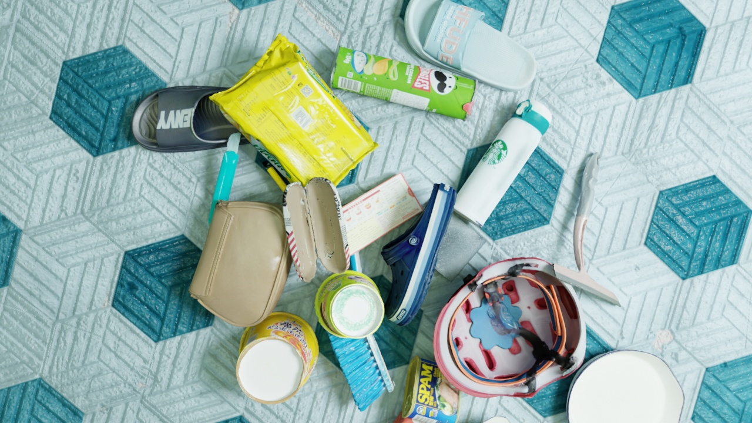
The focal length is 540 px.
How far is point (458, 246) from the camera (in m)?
0.926
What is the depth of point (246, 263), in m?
0.838
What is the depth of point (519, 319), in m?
0.810
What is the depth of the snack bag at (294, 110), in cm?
85.6
